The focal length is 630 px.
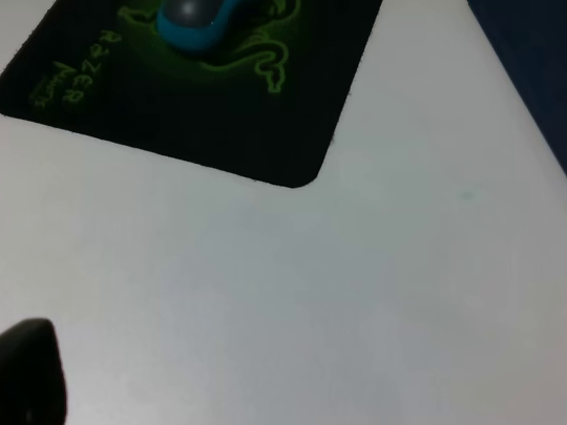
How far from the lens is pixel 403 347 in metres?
0.352

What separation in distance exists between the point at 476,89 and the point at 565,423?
36.5 centimetres

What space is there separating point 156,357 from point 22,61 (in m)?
0.258

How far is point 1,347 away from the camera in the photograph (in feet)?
0.313

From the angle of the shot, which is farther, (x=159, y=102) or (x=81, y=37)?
(x=81, y=37)

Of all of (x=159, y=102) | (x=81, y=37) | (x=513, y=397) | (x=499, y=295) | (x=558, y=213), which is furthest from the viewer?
(x=81, y=37)

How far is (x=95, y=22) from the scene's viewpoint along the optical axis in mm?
495

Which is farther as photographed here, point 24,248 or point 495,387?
point 24,248

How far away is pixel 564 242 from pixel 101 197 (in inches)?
11.34

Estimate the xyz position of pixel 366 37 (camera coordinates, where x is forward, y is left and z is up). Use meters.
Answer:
(0.471, -0.062, 0.130)

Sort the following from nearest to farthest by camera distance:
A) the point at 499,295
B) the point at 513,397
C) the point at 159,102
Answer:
the point at 513,397, the point at 499,295, the point at 159,102

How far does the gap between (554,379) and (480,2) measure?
0.415m

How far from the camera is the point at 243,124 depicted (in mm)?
436

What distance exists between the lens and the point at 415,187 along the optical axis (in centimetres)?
40.3

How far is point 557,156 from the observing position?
40.6 cm

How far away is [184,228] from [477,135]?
7.90 inches

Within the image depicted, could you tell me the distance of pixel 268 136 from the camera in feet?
1.408

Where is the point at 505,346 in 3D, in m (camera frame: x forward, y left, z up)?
(0.349, -0.122, -0.074)

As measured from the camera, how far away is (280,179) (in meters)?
0.412

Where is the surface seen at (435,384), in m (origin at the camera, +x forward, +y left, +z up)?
(0.341, -0.081, -0.092)

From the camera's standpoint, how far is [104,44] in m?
0.482

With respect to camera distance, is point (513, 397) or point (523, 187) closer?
point (513, 397)

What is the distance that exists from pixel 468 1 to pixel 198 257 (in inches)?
11.02
